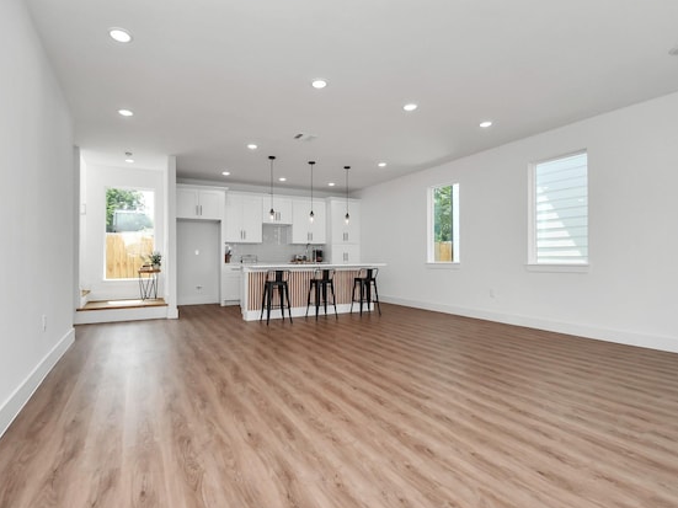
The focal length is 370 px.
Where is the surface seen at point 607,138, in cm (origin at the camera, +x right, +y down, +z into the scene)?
(334, -145, 478)

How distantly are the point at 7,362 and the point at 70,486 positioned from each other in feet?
3.82

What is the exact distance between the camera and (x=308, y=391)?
290cm

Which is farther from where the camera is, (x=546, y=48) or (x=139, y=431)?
(x=546, y=48)

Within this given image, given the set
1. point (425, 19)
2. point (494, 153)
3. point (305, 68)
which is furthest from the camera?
point (494, 153)

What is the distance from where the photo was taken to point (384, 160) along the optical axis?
6901 mm

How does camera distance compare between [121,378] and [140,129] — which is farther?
[140,129]

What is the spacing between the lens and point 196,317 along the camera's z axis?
6.43m

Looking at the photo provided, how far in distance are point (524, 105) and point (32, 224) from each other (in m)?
5.10

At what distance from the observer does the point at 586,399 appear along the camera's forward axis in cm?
284

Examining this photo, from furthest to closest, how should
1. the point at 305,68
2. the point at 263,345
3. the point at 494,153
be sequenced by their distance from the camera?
the point at 494,153 > the point at 263,345 > the point at 305,68

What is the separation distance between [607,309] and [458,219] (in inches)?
111

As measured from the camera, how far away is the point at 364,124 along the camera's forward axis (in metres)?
5.00

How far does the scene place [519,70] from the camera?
3607 millimetres

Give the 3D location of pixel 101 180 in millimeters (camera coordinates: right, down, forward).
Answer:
(-4632, -1440, 6997)

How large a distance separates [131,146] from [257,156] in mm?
2026

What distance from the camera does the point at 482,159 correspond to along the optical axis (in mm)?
6449

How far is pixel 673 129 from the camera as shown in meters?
4.26

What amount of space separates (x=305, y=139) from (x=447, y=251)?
11.6 feet

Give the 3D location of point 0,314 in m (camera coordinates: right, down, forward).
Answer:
(-2.04, 0.36, 2.14)

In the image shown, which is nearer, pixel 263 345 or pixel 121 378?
pixel 121 378

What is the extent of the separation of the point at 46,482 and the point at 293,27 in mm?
3220

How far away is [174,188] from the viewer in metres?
6.26
